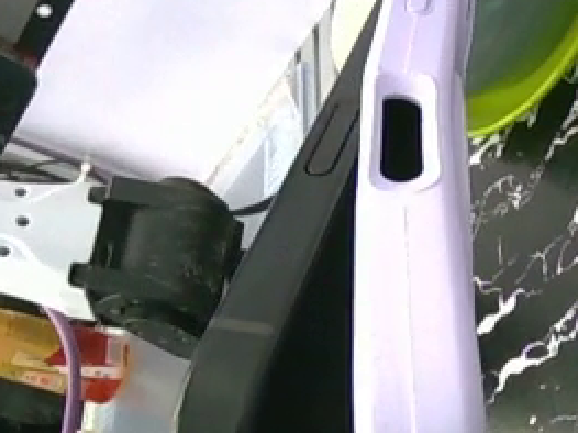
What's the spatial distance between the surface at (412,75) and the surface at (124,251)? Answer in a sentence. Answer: distance from the surface at (412,75) to the surface at (124,251) is roughly 373 millimetres
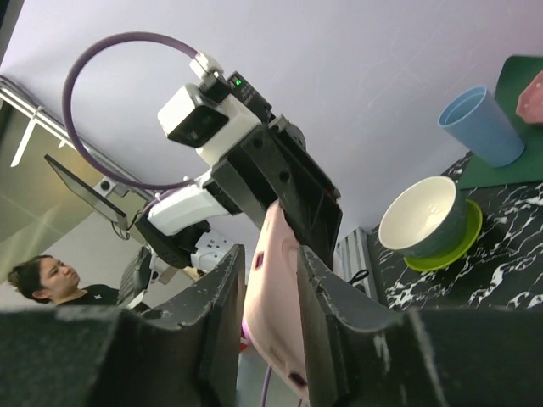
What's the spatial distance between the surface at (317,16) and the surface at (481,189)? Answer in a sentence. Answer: distance from the surface at (317,16) to the surface at (481,189) is roughly 448 millimetres
